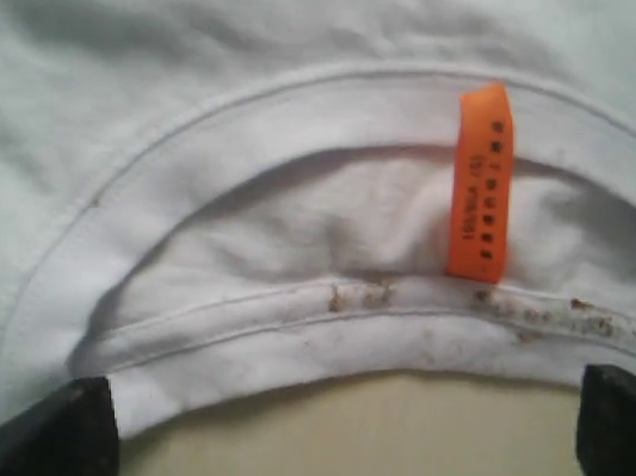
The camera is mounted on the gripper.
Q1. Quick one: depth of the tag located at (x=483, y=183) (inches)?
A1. 5.1 inches.

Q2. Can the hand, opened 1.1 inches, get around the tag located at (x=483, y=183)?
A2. Yes.

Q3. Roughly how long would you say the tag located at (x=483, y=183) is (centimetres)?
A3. 4.7 centimetres.

